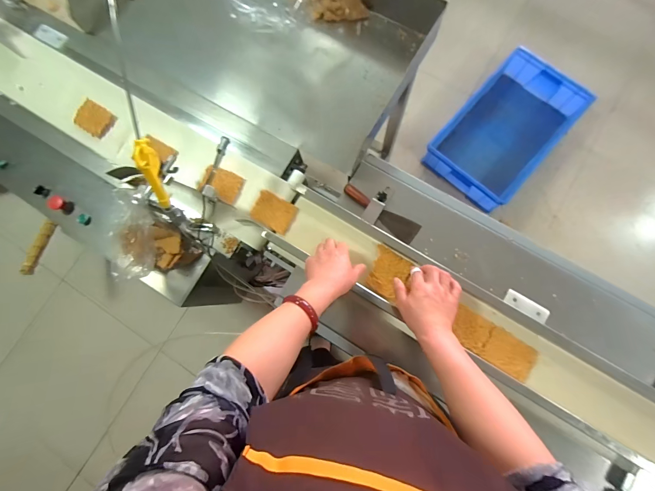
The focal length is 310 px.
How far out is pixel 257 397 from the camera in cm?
35.1

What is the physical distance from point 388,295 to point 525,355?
10.86 inches

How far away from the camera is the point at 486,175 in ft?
4.482

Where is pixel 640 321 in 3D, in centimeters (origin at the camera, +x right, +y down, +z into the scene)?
(59.3, 14.5, 58.5)

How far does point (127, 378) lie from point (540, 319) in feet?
4.729

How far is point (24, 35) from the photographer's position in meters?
0.786

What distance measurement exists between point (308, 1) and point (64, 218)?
816mm

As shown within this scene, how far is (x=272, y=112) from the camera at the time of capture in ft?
2.459

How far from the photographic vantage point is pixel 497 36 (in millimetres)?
1476

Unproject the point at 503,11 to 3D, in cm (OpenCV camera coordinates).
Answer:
(87.9, -116.8, 153.7)

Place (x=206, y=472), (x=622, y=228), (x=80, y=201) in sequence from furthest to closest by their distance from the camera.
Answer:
1. (x=622, y=228)
2. (x=80, y=201)
3. (x=206, y=472)

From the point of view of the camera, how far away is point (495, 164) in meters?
1.383

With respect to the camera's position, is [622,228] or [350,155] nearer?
[350,155]

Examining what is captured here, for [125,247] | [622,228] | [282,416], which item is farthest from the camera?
[622,228]

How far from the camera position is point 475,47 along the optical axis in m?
1.427

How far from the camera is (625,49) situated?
4.877 feet

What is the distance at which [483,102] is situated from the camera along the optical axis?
4.587ft

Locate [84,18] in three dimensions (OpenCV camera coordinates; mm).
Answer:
(-596, -558, 757)

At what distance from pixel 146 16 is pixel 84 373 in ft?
5.105

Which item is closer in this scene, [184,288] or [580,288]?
[580,288]

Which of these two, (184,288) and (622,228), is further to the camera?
(622,228)

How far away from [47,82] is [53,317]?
113.9cm

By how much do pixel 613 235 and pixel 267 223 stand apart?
1568mm
